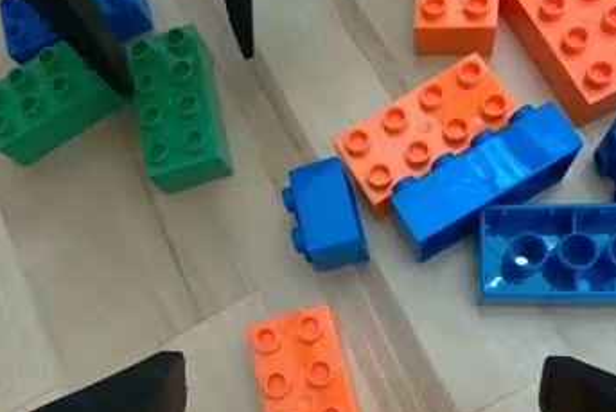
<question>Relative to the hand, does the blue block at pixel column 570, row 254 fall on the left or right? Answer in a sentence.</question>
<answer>To center on the blue block at pixel column 570, row 254, the arm must translate right.</answer>
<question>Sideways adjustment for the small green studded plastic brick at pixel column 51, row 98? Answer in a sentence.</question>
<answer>The left-right offset of the small green studded plastic brick at pixel column 51, row 98 with respect to the end effector is 0.126 m left.</answer>
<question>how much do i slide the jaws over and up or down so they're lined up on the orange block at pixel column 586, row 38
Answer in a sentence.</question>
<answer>Pointing the fingers straight at the orange block at pixel column 586, row 38 calls for a shift of 0.087 m right and 0.061 m up.</answer>
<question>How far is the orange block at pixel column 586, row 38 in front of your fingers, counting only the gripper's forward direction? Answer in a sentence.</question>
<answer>The approach depth from the fingertips to the orange block at pixel column 586, row 38 is about 0.130 m.</answer>
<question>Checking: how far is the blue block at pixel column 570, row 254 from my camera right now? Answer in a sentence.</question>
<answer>From where the picture was taken, the blue block at pixel column 570, row 254 is about 0.198 m away.</answer>
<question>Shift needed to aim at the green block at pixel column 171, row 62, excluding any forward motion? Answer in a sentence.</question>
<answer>Relative to where the gripper currently aims, the green block at pixel column 171, row 62 lies 0.071 m left and 0.053 m up.</answer>
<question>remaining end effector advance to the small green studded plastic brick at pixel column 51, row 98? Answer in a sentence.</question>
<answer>The approach depth from the fingertips to the small green studded plastic brick at pixel column 51, row 98 is about 0.167 m.</answer>
